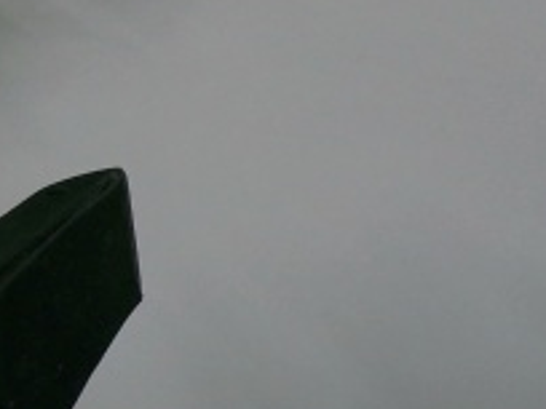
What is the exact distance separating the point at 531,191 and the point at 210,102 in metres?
0.143

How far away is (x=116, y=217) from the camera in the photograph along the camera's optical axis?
88 millimetres

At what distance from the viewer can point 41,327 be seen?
7.2cm

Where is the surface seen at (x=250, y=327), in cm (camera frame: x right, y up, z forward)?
(-0.6, -3.5, 17.2)

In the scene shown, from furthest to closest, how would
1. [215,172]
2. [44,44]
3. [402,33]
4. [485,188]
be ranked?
[44,44], [402,33], [215,172], [485,188]

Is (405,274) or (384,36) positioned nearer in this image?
(405,274)

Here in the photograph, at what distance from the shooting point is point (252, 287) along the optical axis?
7.19 inches

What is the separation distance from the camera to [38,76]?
301 mm

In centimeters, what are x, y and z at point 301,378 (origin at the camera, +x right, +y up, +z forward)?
(0.8, -4.6, 15.7)

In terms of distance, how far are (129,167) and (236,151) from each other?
0.042 m

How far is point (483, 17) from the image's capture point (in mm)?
295

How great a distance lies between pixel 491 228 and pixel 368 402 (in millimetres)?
73

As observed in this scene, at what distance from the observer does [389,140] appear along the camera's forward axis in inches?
8.94

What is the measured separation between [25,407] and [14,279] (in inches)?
0.57

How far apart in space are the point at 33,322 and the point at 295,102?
197mm

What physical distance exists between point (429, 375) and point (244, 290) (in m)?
0.061

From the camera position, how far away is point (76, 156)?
9.74 inches

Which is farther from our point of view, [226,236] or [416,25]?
[416,25]

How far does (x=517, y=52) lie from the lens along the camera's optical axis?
26.5 cm

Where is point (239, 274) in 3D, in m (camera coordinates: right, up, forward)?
(-0.010, -0.022, 0.188)

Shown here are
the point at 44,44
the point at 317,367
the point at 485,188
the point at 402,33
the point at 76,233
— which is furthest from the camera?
the point at 44,44

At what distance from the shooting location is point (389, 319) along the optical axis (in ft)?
0.545

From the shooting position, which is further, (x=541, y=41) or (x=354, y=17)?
(x=354, y=17)
